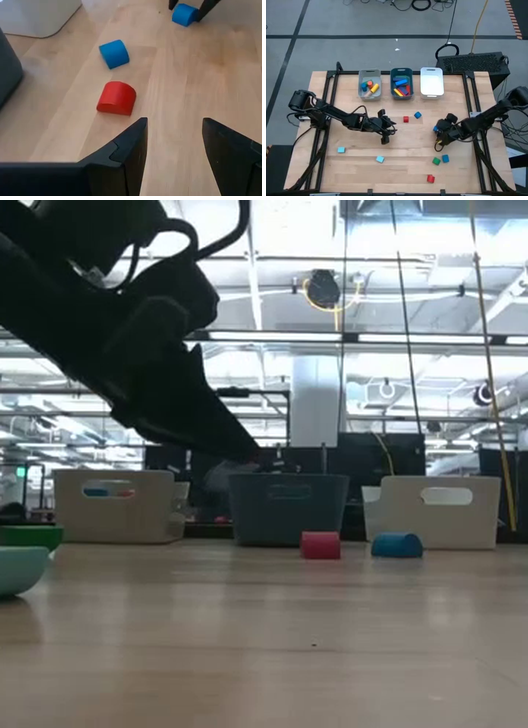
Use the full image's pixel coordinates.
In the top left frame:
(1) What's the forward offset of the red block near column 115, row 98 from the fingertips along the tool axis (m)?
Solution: It's 0.081 m.
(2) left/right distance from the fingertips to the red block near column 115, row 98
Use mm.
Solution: I'd say 54 mm to the left.
